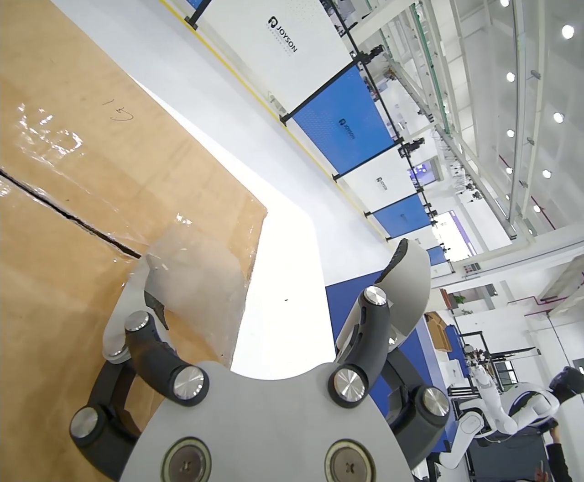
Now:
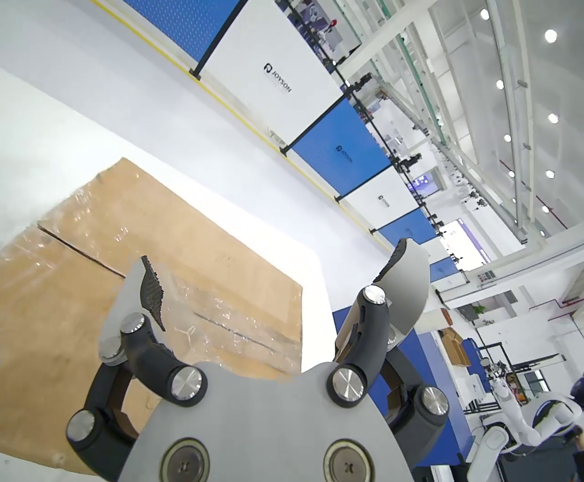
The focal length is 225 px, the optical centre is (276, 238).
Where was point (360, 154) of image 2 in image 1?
[363, 132]
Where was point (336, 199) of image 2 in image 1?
[333, 177]
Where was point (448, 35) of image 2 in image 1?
[464, 18]
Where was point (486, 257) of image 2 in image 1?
[472, 250]
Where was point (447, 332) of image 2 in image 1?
[433, 317]
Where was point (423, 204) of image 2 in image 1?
[421, 190]
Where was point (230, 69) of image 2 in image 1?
[230, 19]
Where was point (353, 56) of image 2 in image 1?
[367, 21]
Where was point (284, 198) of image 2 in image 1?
[279, 169]
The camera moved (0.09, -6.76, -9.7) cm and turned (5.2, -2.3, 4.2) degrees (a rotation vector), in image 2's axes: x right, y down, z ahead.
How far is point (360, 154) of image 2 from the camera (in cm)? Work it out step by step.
Match in image 1: (363, 132)
Lens distortion: small
Without the rotation = (363, 132) rotated by (-5.2, 2.3, -4.2) degrees = (363, 148)
Disparity in y = 148 − 154 = -6 px, too small to triangulate
Depth ≈ 317.0 cm
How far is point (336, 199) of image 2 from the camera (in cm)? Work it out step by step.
Match in image 1: (333, 177)
Lens distortion: small
Without the rotation = (333, 177) rotated by (-5.2, 2.3, -4.2) degrees = (338, 194)
Disparity in y = 194 − 199 = -5 px, too small to triangulate
Depth ≈ 376.1 cm
